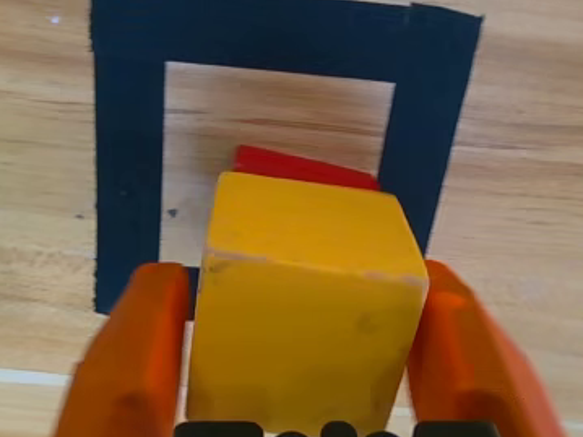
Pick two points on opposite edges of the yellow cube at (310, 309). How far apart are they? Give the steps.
Actual size ~ 4.2 cm
Edge pixels: (198, 291), (416, 326)
Size in pixels = sqrt((416 - 198)**2 + (326 - 291)**2) = 221 px
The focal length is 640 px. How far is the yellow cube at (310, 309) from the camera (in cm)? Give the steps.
Depth = focal length * actual size / size in pixels = 640 * 4.2 / 221 = 12.2 cm
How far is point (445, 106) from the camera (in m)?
0.176
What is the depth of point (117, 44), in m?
0.170
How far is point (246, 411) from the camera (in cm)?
13.1
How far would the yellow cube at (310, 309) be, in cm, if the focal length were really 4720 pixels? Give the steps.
Depth = focal length * actual size / size in pixels = 4720 * 4.2 / 221 = 89.7 cm
